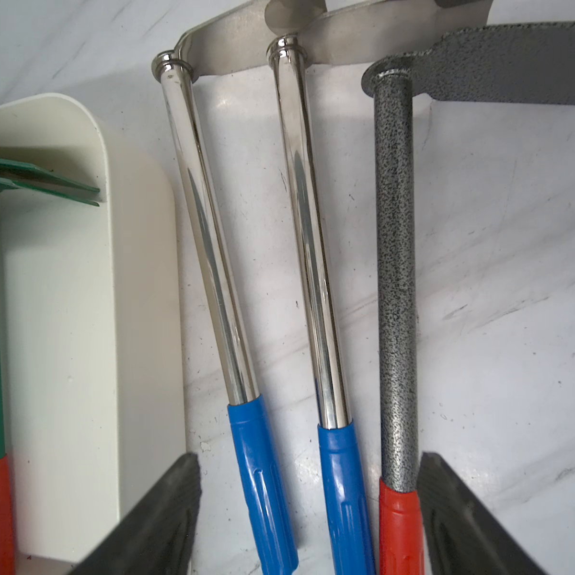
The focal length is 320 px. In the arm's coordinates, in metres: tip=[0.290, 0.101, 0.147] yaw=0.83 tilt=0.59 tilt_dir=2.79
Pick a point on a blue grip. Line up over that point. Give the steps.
Blue grip: pixel (257, 460)
Where the gripper would land: (358, 381)
Offset right in the image ≈ -0.067 m
Offset up in the image ≈ -0.050 m
Image right, in the arm's axes = (cos(yaw), sin(yaw)) = (cos(0.83), sin(0.83)) = (0.675, 0.738)
Image up, in the arm's axes = (-sin(yaw), cos(yaw)) = (-0.738, 0.675)
Move = offset right * image right + offset up * image up = -0.067 * (0.675, 0.738) + (-0.050) * (-0.738, 0.675) = (-0.008, -0.083) m
New position = tip + move = (0.290, 0.101) + (-0.008, -0.083) = (0.282, 0.018) m
Distance to move = sqrt((-0.008)^2 + (-0.083)^2) = 0.083 m
Lined up to begin with (within 0.02 m)? 0.083 >= 0.02, so no
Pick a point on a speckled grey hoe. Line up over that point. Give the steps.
Speckled grey hoe: pixel (541, 63)
Where the gripper would land: (358, 381)
Offset right in the image ≈ 0.097 m
Offset up in the image ≈ 0.162 m
Image right, in the arm's axes = (cos(yaw), sin(yaw)) = (cos(0.83), sin(0.83)) = (0.675, 0.738)
Image up, in the arm's axes = (-sin(yaw), cos(yaw)) = (-0.738, 0.675)
Move = offset right * image right + offset up * image up = 0.097 * (0.675, 0.738) + 0.162 * (-0.738, 0.675) = (-0.054, 0.181) m
New position = tip + move = (0.290, 0.101) + (-0.054, 0.181) = (0.236, 0.282) m
Distance to move = sqrt((-0.054)^2 + 0.181^2) = 0.189 m
Lined up to begin with (within 0.02 m)? 0.189 >= 0.02, so no
